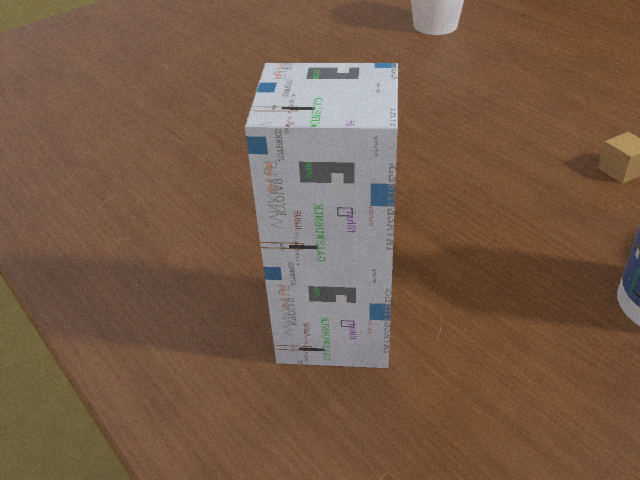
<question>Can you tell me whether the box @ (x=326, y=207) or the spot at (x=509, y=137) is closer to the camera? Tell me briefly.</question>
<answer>the box @ (x=326, y=207)</answer>
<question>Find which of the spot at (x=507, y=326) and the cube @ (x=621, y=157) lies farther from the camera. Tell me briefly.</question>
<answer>The cube @ (x=621, y=157), by depth.</answer>
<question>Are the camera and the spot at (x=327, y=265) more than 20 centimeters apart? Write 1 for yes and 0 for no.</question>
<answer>1</answer>
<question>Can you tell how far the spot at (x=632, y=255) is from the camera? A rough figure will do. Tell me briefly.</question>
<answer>Looks like 47 centimeters.</answer>
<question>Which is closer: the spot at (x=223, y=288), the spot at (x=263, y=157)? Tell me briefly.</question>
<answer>Closer: the spot at (x=263, y=157)</answer>
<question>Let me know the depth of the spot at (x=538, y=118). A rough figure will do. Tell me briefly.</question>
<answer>Close to 69 centimeters.</answer>
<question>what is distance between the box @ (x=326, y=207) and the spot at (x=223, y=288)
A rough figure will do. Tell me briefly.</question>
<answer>Around 18 centimeters.</answer>
